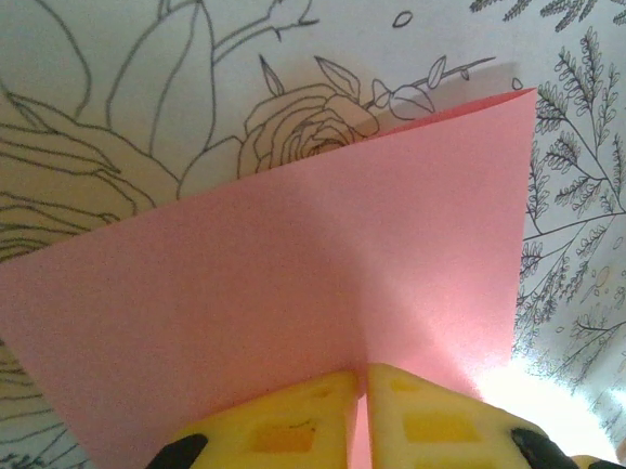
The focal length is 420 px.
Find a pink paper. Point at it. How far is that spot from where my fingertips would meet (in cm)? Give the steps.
Where the fingertips would meet: pixel (358, 385), depth ≈ 9.4 cm
Pink paper: pixel (372, 251), depth ≈ 8.0 cm
Ahead = object depth − fingertip depth = 8.0 − 9.4 = -1.4 cm
Right of the fingertips ≈ 0.2 cm
Down from the fingertips ≈ -3.0 cm
Total distance = √(ahead² + right² + down²) = √((-1.4)² + 0.2² + (-3.0)²) = 3.3 cm
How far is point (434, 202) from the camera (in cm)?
8.5
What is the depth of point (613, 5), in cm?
10.4
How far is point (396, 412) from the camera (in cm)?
7.0
